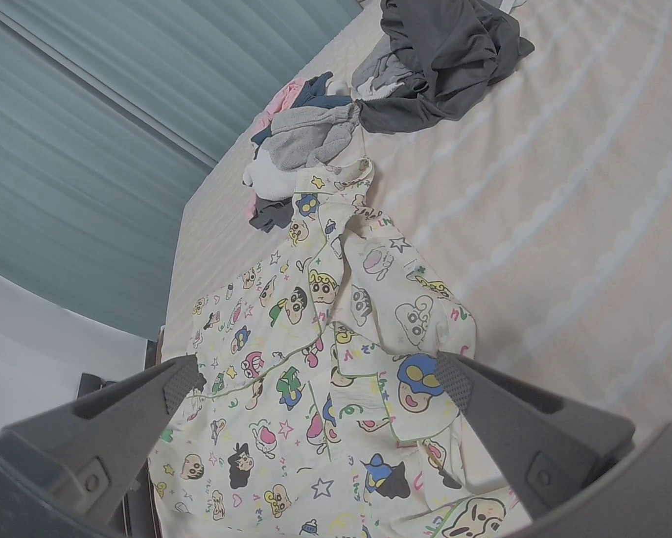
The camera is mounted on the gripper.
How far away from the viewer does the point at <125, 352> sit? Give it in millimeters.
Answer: 1607mm
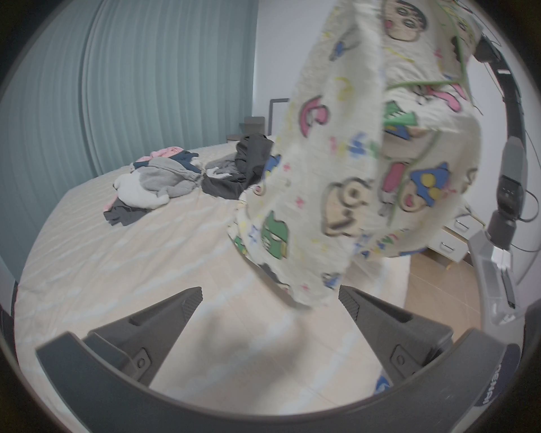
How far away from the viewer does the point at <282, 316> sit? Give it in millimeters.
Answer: 162mm
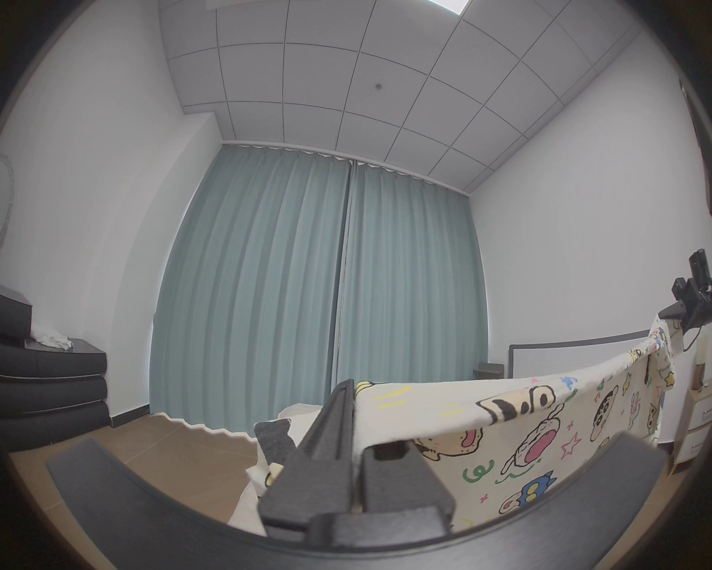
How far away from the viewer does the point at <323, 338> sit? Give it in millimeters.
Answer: 1503mm
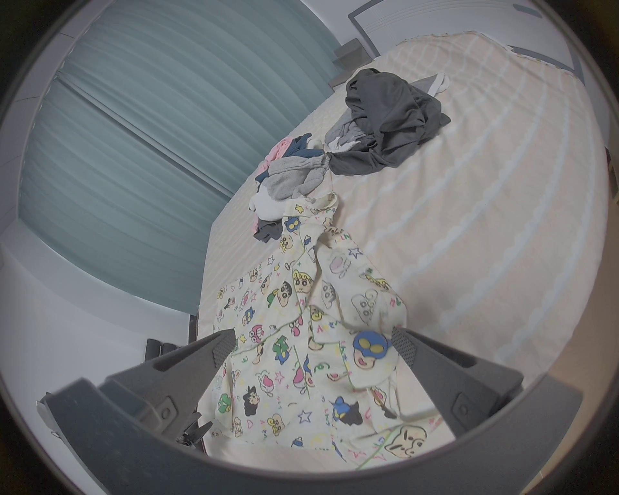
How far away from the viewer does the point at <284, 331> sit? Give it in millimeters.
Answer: 291mm
